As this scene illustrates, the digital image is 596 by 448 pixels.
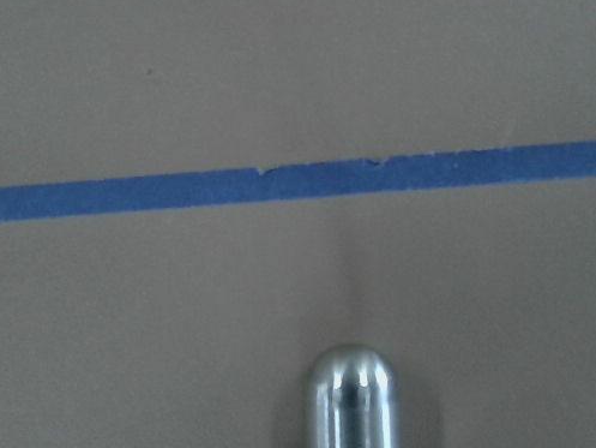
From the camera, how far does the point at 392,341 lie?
0.509 ft

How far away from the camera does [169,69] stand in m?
0.16

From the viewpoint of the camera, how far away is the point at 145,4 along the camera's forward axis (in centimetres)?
15.9

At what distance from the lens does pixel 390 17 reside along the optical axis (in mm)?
157

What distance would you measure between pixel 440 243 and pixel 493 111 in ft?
0.13

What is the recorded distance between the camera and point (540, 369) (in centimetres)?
15.4

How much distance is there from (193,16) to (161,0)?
1.0 centimetres

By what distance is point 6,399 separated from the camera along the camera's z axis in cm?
15.9

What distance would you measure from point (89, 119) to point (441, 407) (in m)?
0.13

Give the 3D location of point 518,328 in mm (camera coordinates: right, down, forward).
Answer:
(61, 29, 154)

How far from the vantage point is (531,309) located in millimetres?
154

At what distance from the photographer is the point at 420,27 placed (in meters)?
0.16

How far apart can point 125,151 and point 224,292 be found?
0.05 m

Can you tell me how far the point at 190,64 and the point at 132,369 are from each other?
0.09m

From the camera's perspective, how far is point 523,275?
155 mm

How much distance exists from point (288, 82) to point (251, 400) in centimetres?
9.0

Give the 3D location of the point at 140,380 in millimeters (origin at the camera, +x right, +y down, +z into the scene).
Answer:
(-45, 44, 158)

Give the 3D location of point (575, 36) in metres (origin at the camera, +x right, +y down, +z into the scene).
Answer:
(0.076, -0.052, 0.155)
